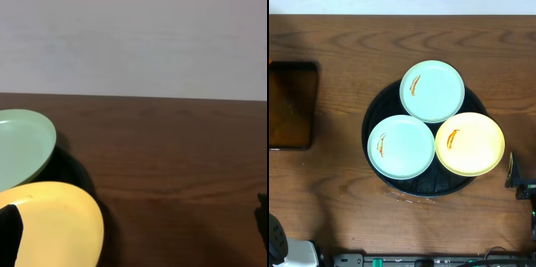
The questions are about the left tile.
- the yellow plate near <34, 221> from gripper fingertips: 21 cm
